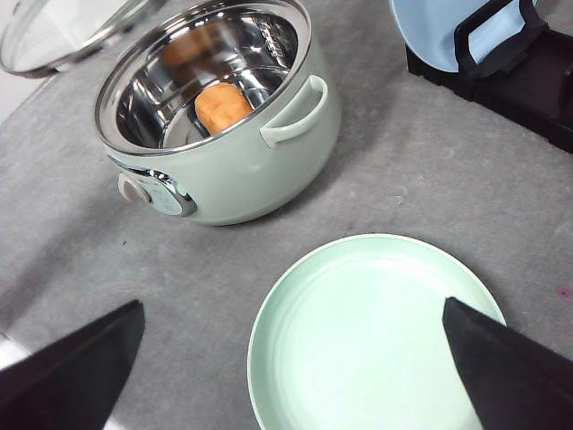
Along the optical axis, pixel (457, 150) is offset behind pixel (496, 367) by 32.6 cm.
Ranking pixel (119, 275) and pixel (520, 135) by depth, the farther comes out as pixel (119, 275).
Seen from the camera, pixel (159, 28) lies at a depth of 47.6 cm.
Pixel (230, 343) is at a depth of 38.0 cm.
